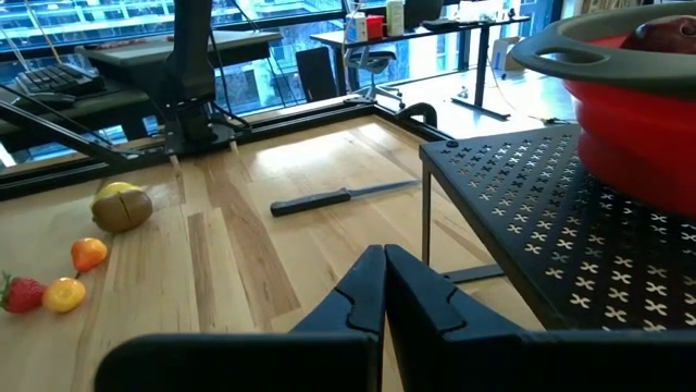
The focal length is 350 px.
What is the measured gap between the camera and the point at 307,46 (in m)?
3.580

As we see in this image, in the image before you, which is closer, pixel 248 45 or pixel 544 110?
pixel 248 45

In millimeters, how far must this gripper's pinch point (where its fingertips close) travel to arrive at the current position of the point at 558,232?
101

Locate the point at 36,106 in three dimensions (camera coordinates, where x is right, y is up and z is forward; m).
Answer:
(-0.677, 0.191, 0.739)

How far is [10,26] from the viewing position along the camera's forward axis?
274.9 cm

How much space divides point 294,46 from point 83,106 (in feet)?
9.936

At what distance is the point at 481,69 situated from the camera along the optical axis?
325.4 cm

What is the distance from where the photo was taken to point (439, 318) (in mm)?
62

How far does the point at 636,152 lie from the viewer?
153mm

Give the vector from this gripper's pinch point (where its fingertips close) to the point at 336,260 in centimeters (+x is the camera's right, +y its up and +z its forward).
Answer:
(-3.0, -5.0, 26.4)

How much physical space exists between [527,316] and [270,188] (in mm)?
374

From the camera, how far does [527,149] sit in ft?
0.810

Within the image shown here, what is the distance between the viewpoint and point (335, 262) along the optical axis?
0.370 meters

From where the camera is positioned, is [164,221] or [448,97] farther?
[448,97]

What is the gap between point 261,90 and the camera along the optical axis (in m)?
3.506

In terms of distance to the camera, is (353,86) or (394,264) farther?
(353,86)

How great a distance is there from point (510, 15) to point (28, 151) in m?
3.117

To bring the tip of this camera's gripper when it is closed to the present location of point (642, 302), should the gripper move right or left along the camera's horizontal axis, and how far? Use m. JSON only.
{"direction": "right", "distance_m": 0.094}

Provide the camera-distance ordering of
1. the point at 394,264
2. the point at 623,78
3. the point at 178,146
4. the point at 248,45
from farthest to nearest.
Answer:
the point at 248,45 > the point at 178,146 > the point at 623,78 > the point at 394,264

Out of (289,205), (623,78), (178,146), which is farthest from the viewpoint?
(178,146)

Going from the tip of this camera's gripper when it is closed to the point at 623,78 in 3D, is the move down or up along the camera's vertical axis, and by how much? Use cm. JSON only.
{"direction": "up", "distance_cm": 5.8}

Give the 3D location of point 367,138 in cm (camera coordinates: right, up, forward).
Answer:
(2.3, 10.8, 66.9)

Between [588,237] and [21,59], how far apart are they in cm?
397.3

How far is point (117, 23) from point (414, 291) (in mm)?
3984

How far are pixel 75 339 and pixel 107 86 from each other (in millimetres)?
846

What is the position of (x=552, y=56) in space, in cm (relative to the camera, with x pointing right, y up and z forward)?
(8.9, 6.3, 15.7)

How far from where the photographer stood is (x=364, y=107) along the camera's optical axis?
0.789 meters
